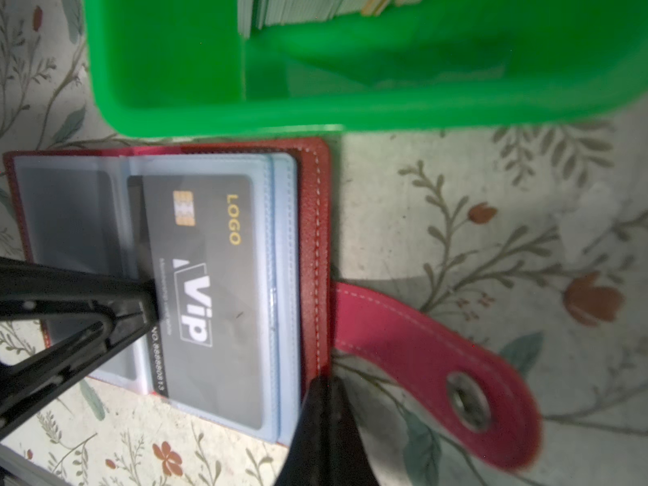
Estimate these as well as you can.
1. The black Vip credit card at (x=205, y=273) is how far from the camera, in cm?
9.6
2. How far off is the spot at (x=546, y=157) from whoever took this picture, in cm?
6.6
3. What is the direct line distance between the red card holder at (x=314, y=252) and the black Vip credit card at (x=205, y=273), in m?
0.041
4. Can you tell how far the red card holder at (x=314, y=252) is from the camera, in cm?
8.4
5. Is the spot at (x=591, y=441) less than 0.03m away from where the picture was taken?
no
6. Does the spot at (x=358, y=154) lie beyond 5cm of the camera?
yes
